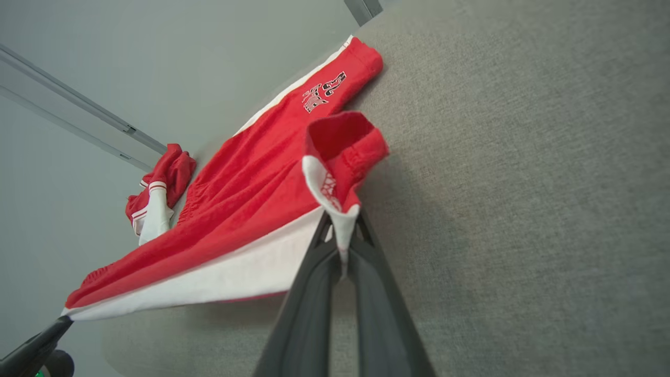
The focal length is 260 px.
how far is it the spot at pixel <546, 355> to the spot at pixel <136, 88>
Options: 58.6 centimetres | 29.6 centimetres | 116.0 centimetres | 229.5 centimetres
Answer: 116.0 centimetres
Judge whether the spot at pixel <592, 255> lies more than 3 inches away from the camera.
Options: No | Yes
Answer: Yes
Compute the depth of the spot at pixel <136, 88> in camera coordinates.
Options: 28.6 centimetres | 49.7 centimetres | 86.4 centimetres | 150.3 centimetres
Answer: 86.4 centimetres
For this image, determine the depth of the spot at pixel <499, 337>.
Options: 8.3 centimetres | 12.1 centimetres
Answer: 12.1 centimetres
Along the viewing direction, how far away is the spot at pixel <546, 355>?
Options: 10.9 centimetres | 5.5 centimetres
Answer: 10.9 centimetres
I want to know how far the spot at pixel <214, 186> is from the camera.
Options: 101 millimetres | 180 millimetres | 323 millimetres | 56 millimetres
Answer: 323 millimetres
